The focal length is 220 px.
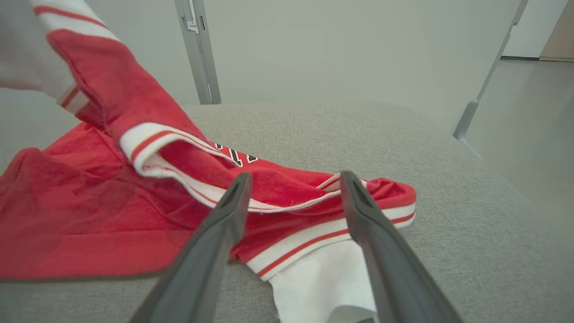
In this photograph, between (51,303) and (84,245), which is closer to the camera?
(51,303)

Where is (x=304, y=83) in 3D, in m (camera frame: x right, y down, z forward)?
(0.064, -0.266, 0.764)

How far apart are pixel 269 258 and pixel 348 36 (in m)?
0.721

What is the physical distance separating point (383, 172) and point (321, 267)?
0.153 meters

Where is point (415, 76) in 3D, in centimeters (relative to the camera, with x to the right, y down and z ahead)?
(45.8, -29.4, 77.2)

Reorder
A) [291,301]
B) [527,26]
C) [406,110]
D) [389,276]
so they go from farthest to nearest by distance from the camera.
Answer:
1. [527,26]
2. [406,110]
3. [291,301]
4. [389,276]

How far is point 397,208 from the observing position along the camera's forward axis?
16.9 cm

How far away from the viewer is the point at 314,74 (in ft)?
2.450

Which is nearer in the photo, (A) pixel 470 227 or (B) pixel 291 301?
(B) pixel 291 301

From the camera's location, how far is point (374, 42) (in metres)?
0.699

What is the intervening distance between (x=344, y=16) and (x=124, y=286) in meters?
0.777

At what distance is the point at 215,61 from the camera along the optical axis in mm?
708

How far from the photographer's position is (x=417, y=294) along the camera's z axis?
0.180 ft

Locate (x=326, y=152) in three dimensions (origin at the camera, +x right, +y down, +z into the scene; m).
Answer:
(0.055, -0.011, 0.302)

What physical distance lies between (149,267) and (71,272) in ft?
0.203

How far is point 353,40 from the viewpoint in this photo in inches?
27.25

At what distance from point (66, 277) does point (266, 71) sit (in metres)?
0.695

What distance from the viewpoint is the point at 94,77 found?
151 millimetres

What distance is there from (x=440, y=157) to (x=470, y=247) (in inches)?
5.75

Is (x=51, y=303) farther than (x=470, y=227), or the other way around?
(x=470, y=227)

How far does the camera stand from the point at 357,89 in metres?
0.788

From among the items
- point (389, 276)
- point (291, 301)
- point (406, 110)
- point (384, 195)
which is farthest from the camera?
point (406, 110)

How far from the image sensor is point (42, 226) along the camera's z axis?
0.198m
